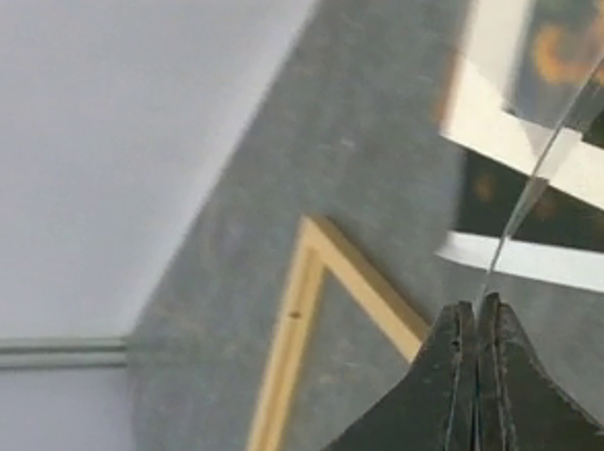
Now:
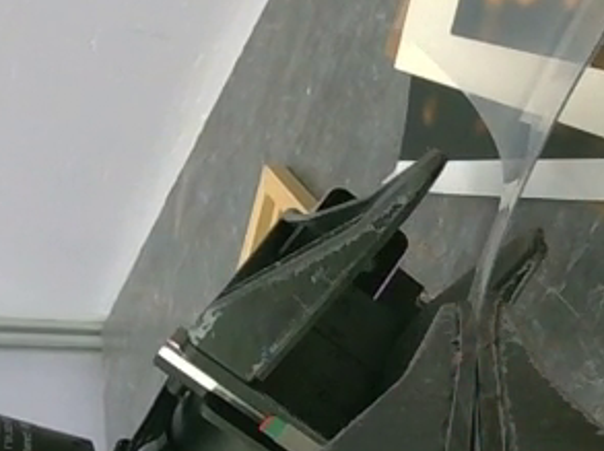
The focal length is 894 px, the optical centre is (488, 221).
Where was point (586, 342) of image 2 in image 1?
out of view
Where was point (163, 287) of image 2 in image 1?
[194, 315]
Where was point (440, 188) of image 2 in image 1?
[503, 267]
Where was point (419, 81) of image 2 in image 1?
[473, 155]
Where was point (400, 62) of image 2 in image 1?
[450, 131]
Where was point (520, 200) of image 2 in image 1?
[586, 287]
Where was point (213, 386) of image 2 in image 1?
out of view
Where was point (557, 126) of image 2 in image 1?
out of view
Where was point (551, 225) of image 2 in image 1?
out of view
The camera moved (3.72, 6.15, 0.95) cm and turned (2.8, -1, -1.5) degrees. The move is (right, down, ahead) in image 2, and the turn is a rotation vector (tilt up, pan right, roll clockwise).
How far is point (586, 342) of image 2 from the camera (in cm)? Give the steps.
Match in image 1: out of view, so can't triangulate
Depth by eye: about 34.9 cm
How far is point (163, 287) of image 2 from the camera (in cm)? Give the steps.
Match in image 1: (194, 315)
Lens distortion: small
Without the rotation = (194, 315) rotated by (-2.8, 1, 1.5) degrees = (207, 351)
Disparity in y = 351 - 287 = 64 px
Pixels from centre = 351 - 221 = 130 px
Depth = (focal length * move down - pixels from centre * move ahead) / disparity = (894 * 6.15 - 130 * 0.95) / 64 = (5498.1 - 123.5) / 64 = 5374.6 / 64 = 84.0 cm
